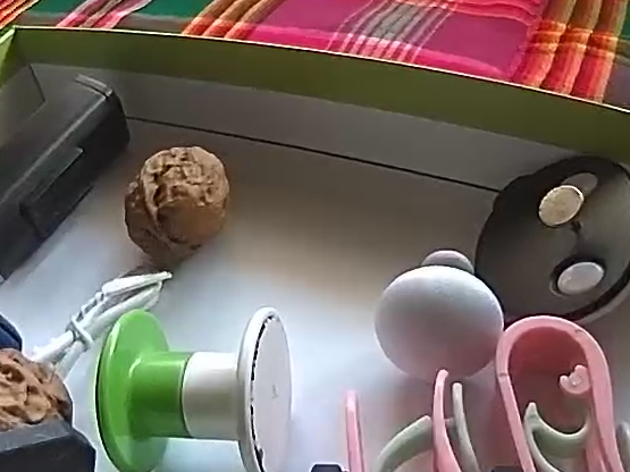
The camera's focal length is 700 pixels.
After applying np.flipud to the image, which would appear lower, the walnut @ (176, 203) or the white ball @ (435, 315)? the walnut
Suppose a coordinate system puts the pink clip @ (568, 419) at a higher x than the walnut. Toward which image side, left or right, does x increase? right
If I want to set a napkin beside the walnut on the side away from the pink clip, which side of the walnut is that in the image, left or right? left
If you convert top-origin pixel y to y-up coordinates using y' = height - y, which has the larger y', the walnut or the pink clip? the walnut
